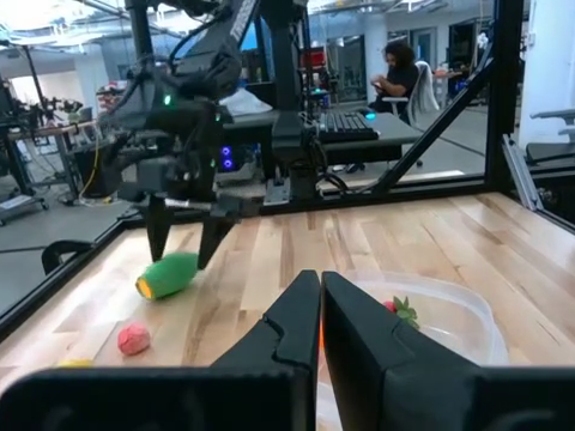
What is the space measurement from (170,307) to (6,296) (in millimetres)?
2322

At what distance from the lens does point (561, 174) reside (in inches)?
28.27

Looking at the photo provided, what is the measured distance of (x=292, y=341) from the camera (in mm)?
65

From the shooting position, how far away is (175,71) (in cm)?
44.8

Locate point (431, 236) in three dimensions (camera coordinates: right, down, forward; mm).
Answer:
(214, 31, 576)

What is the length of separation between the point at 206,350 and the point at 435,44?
4.541 meters

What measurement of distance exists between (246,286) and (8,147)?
4132 millimetres

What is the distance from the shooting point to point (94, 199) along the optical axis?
3724 millimetres

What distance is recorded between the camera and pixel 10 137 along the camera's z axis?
11.692 ft

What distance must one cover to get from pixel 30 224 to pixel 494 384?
13.601ft

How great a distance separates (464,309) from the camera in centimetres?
40.2

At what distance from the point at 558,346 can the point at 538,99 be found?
3.685 metres

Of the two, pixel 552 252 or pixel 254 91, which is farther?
pixel 254 91

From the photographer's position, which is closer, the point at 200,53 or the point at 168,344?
the point at 168,344

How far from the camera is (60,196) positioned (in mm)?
3843

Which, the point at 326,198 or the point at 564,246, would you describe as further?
the point at 326,198

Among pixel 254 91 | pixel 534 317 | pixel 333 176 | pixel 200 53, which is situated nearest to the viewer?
pixel 534 317

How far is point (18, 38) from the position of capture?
421.4 centimetres

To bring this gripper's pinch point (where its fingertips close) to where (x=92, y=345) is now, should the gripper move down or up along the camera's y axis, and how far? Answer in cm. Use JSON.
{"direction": "down", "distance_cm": 12.0}

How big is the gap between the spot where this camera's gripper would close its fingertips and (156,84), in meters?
0.389

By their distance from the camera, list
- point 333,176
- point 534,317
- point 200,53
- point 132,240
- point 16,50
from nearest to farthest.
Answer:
point 534,317 → point 200,53 → point 132,240 → point 333,176 → point 16,50

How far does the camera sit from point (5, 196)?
379.6cm

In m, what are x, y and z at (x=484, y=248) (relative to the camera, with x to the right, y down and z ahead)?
(0.265, 0.044, 0.522)

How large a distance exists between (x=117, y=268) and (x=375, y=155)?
2.288ft

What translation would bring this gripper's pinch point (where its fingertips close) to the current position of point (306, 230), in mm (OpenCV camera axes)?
(22, 5, 539)

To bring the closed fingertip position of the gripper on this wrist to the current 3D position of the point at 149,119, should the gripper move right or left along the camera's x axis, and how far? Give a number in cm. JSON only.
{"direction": "left", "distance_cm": 16.1}

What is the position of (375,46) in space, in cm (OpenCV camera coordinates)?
(92.9, -179.2, 411.1)
